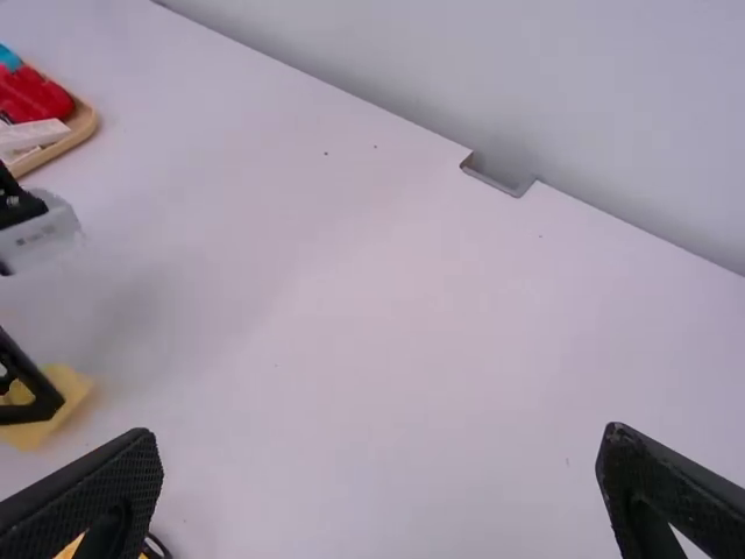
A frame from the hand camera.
By how much, and which way, is the pale yellow block seen at (27, 437) off to the side of the gripper? A rough figure will do. Don't use digits.
Answer: Left eight inches.
Would the pale yellow block seen at (27, 437) remain out ahead of the end effector after it moves 7.7 inches forward?
Answer: No.
